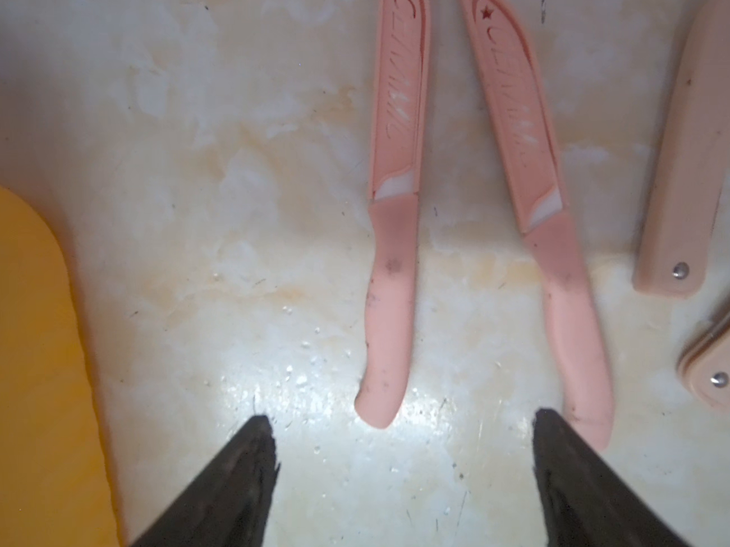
### Say the move that gets the fingers lined up with the salmon-pink plastic fruit knife at pixel (509, 70). I need it in m. Digits only. Positive means left and down.
[-0.040, -0.075]

### How far must you still advance to be level with the salmon-pink plastic fruit knife at pixel (509, 70)? I need it in m. Digits only.
0.086

